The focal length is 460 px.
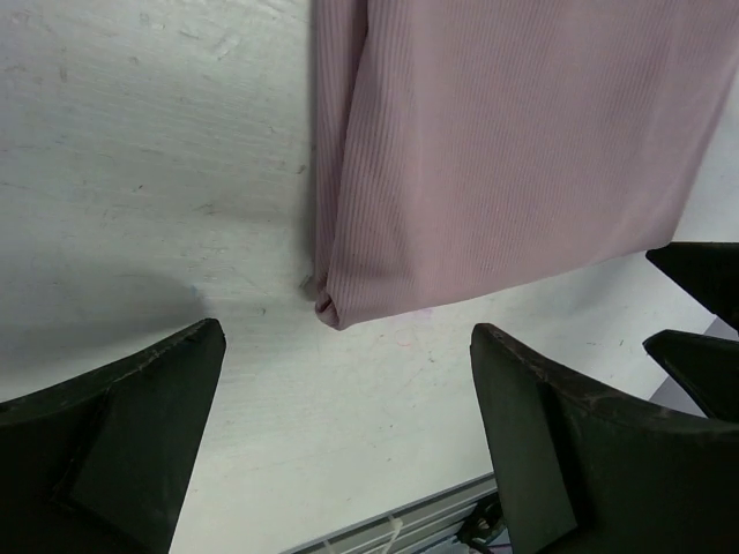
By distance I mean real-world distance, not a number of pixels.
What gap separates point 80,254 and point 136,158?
31 mm

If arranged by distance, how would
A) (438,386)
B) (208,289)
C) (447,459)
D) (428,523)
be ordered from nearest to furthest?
(208,289), (438,386), (447,459), (428,523)

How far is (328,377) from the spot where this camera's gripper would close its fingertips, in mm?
73

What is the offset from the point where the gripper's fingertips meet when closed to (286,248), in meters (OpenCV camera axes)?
(-0.021, -0.028, 0.011)

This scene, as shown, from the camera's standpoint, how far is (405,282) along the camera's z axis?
0.171 meters

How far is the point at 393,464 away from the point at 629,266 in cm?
22.9

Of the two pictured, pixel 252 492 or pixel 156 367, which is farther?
pixel 252 492

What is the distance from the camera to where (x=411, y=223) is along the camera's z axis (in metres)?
0.160

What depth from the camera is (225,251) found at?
5.81 inches

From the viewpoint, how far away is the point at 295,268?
0.167 m

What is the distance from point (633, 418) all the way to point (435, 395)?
22.1cm

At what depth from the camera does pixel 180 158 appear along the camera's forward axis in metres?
0.124

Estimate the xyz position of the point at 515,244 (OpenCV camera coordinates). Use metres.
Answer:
(0.068, -0.016, 0.198)

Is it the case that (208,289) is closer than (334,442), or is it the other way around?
(208,289)

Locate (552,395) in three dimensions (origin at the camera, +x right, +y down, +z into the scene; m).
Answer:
(0.037, 0.022, 0.087)

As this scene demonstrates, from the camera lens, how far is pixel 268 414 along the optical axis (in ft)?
0.679

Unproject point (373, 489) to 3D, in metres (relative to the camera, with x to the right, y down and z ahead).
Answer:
(0.009, 0.145, 0.314)

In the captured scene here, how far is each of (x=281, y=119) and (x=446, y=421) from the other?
248mm

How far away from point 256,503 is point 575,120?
0.804 feet

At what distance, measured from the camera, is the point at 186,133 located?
12.1 centimetres

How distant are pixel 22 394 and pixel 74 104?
0.296 ft

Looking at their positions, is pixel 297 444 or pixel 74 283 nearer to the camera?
pixel 74 283

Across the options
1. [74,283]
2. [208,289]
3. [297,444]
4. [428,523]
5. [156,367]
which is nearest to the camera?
[156,367]

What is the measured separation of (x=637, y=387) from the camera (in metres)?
0.574

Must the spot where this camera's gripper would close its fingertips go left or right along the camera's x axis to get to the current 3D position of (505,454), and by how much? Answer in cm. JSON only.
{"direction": "right", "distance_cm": 4.2}

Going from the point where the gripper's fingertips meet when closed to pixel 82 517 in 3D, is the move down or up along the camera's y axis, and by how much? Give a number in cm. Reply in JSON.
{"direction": "down", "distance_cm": 2.4}

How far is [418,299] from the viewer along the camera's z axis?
0.181 meters
